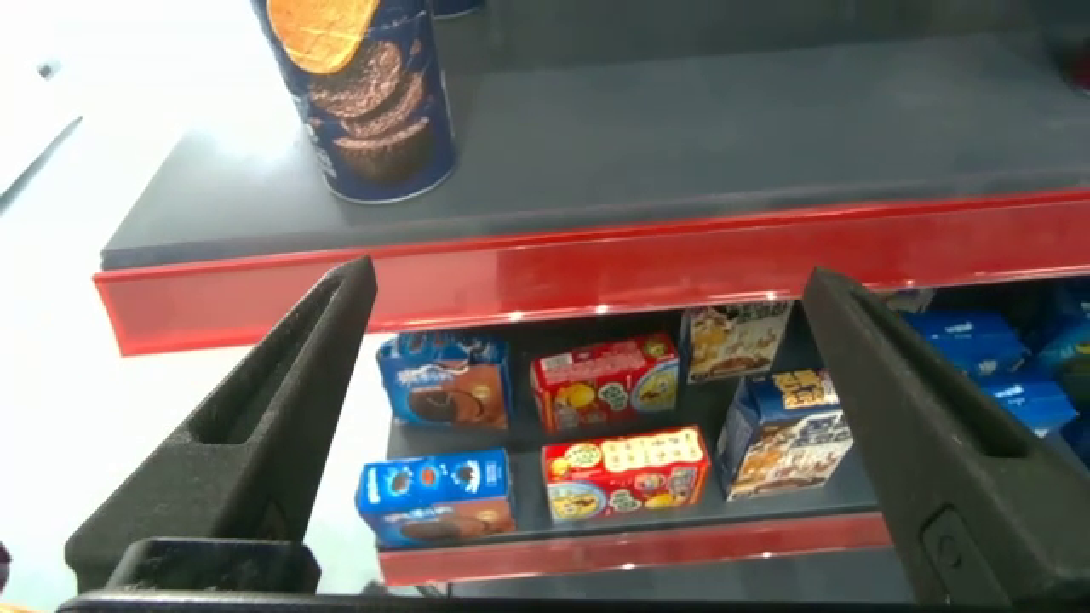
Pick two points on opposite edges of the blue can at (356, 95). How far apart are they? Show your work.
True span ≈ 5.6 cm
Edge pixels: (297, 105), (441, 81)
Apparent span = sqrt((441 - 297)^2 + (105 - 81)^2) = 146 px
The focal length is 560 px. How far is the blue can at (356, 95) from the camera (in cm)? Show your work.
Distance from the camera = focal length * true span / apparent span = 560 * 5.6 / 146 = 21.5 cm
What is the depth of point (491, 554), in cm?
53.1
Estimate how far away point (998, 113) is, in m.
0.266
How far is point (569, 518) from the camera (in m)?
0.525
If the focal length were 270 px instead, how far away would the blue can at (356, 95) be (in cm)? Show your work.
Distance from the camera = focal length * true span / apparent span = 270 * 5.6 / 146 = 10.4 cm
